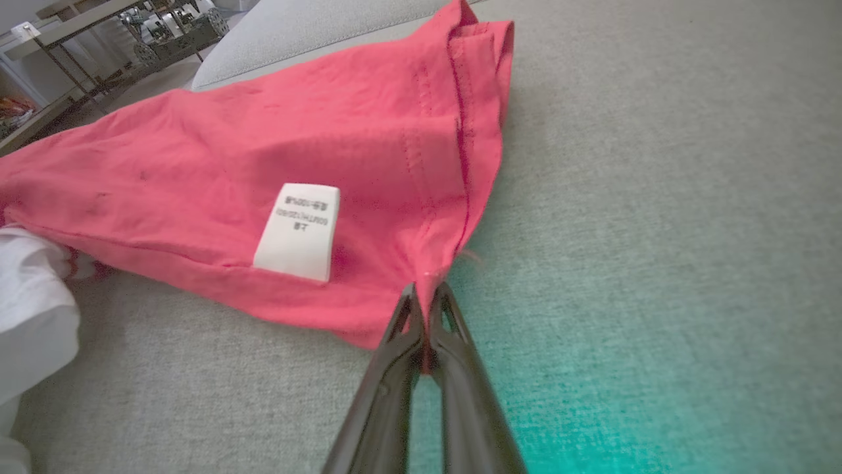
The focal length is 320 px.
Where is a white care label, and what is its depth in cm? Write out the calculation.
Pixel: (297, 232)
Endpoints: (290, 274), (308, 184)
Apparent size = √((308 - 290)² + (274 - 184)²) = 92 px
Actual size ≈ 3.2 cm
Distance from the camera = focal length × actual size / apparent size = 320 × 3.2 / 92 = 11.1 cm
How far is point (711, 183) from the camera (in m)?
0.113
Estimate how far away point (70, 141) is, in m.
0.189
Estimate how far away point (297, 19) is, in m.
0.517
